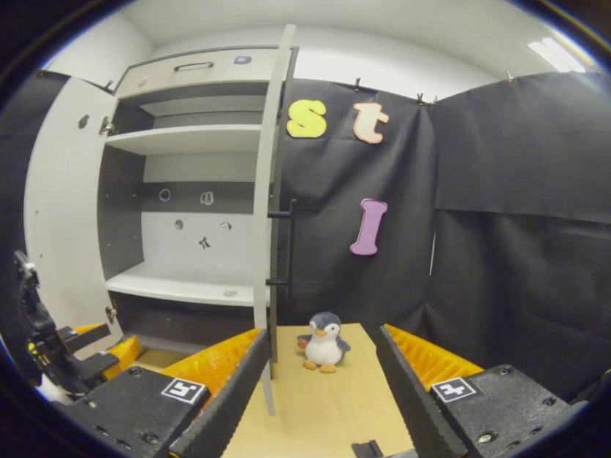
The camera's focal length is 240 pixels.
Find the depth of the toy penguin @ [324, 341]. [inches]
~26.9 in

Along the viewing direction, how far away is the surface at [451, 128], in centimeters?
~90.7 cm

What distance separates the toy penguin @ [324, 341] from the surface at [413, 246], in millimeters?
~719 mm

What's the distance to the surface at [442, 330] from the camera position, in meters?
~0.982 m

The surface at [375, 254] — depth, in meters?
~1.097 m

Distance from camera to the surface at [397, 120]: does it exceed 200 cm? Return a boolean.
false

